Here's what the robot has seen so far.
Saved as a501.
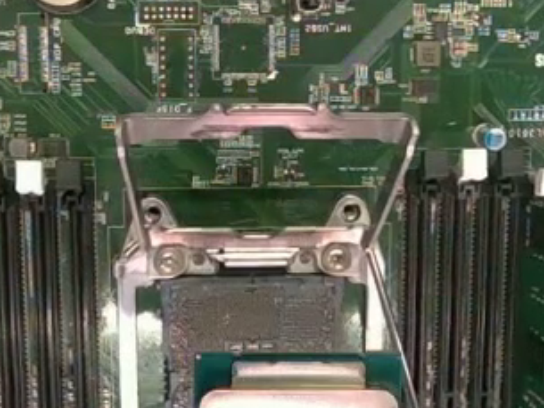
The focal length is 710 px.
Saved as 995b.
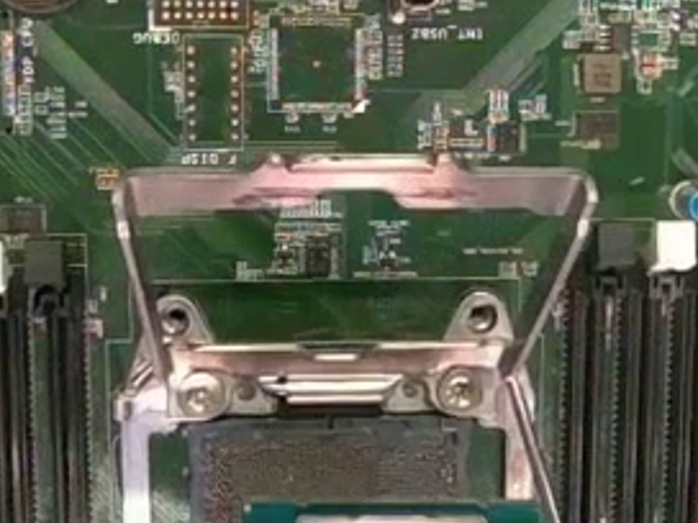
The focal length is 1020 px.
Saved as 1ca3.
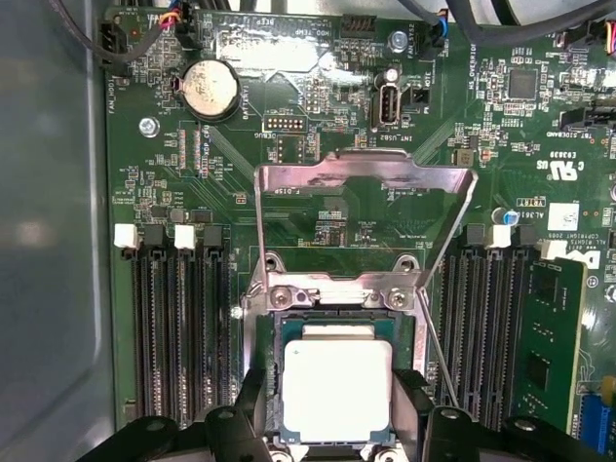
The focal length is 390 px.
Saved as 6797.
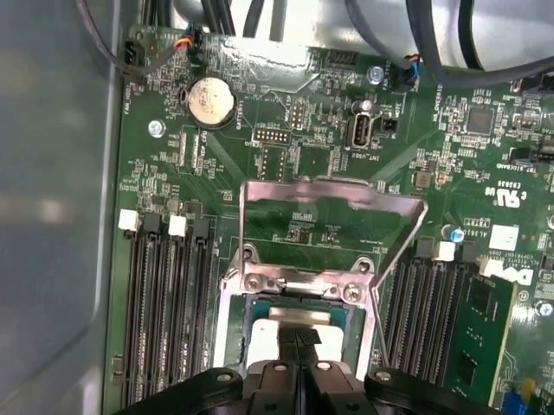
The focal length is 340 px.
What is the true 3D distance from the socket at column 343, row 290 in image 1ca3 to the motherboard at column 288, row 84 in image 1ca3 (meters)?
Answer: Looks like 0.083m.
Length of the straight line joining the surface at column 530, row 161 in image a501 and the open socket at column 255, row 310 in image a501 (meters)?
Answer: approx 0.090m
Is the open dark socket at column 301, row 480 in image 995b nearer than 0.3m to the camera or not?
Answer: yes
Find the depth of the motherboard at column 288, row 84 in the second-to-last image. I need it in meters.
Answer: Approximately 0.150m.
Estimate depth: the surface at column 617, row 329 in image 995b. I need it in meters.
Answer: 0.188m from the camera.
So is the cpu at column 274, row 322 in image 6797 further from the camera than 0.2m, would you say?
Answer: no
